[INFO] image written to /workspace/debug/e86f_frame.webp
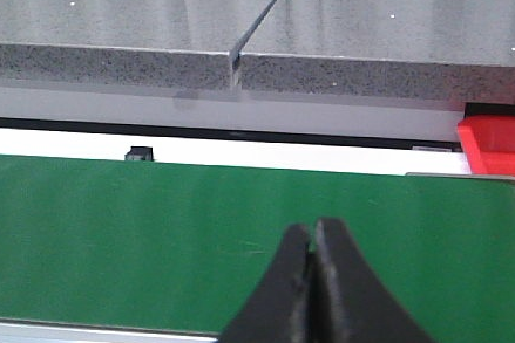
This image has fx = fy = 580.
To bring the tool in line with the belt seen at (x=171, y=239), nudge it left.
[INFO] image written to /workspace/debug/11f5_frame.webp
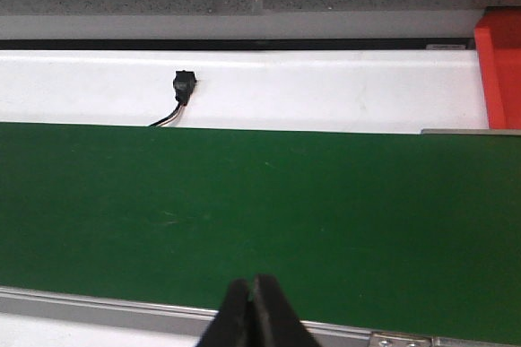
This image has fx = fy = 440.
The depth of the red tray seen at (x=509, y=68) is 44 centimetres.
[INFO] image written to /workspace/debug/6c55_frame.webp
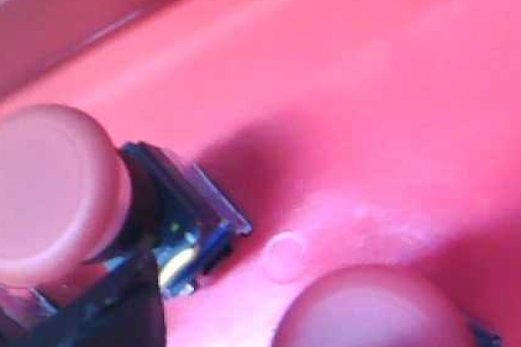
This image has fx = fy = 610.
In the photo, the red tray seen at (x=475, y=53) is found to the right of the gripper.
